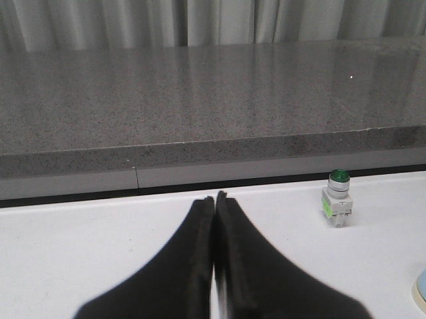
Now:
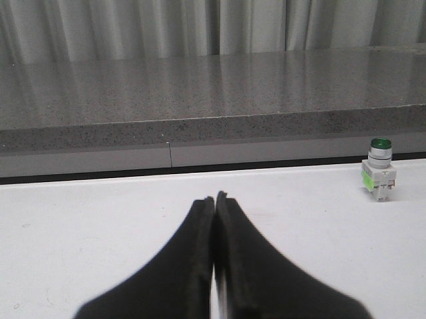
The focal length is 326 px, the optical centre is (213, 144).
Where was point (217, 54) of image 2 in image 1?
[185, 45]
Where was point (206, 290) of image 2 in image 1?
on the gripper
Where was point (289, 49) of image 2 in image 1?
[258, 41]
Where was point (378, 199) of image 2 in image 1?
[336, 225]
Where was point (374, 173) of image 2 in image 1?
[332, 204]
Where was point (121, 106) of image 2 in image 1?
[83, 124]
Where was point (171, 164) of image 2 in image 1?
[137, 186]
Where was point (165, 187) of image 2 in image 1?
[132, 213]
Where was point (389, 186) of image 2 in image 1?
[346, 214]
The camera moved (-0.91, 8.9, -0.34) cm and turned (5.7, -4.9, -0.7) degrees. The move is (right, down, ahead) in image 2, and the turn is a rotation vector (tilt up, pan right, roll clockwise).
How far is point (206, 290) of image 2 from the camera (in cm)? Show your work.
Match in image 1: it moves with the camera, so can't triangulate
Estimated depth ~ 7.6 cm
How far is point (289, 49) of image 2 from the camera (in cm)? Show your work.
Match in image 1: (258, 41)
Lens distortion: small
With the camera's turn undone = (258, 41) rotated by (-5.7, 4.9, 0.7) degrees = (286, 75)
Disparity in y = 75 - 49 = 26 px
Pixels from centre = 75 - 144 = -69 px
Depth = (focal length * move down - pixels from centre * move ahead) / disparity = (326 * 8.9 - (-69) * (-0.34)) / 26 = (2901.4 - 23.46) / 26 = 2877.94 / 26 = 110.7 cm
